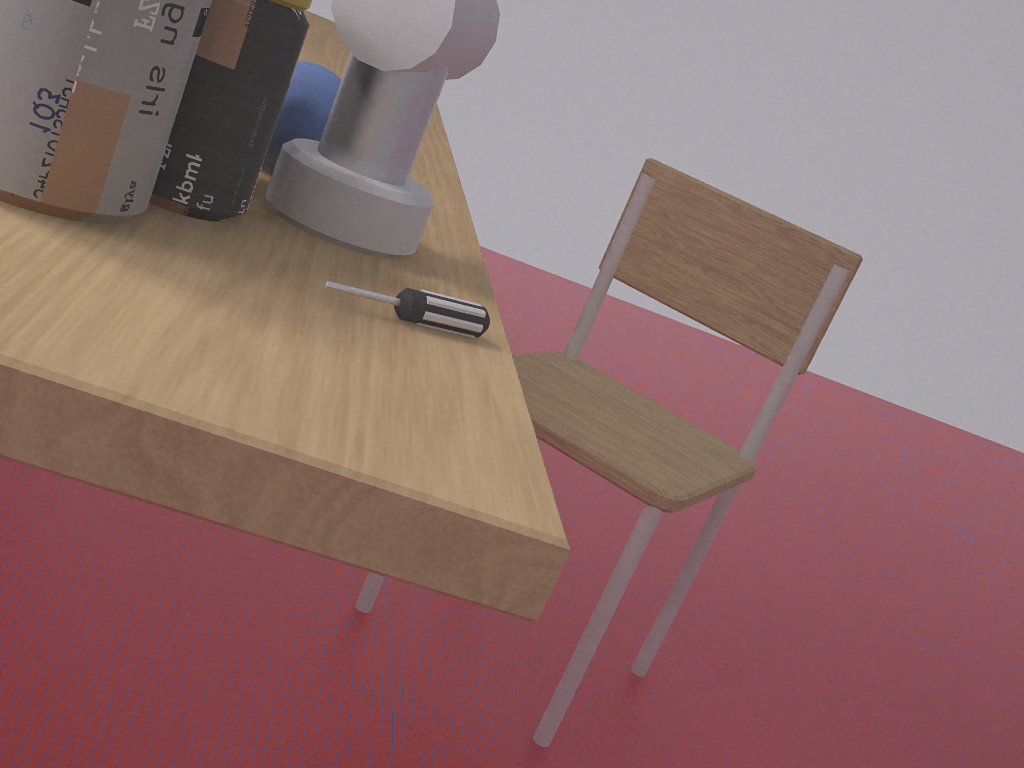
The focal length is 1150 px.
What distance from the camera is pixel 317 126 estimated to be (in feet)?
2.11

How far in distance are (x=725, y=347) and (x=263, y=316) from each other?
5014 millimetres

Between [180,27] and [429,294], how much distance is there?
14.5 centimetres

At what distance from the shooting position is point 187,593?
1.79 metres

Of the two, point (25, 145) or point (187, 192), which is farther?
point (187, 192)

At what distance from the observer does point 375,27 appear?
1.799 ft

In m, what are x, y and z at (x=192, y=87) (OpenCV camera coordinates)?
(-0.136, -0.126, 0.490)

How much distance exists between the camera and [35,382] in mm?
316

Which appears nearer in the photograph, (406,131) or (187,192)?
(187,192)

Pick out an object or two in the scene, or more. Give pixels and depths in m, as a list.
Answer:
- screwdriver [429,309]: 0.494 m

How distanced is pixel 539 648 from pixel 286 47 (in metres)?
1.69

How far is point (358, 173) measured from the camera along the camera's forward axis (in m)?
0.58

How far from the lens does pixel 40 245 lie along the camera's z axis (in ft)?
1.33

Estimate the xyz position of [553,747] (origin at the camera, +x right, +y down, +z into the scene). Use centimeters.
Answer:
(6.5, 56.6, 179.9)

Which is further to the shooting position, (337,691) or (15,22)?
(337,691)

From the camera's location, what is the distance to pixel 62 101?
41.9 cm

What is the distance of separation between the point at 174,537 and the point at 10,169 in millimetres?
1585

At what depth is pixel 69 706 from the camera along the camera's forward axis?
1.46m
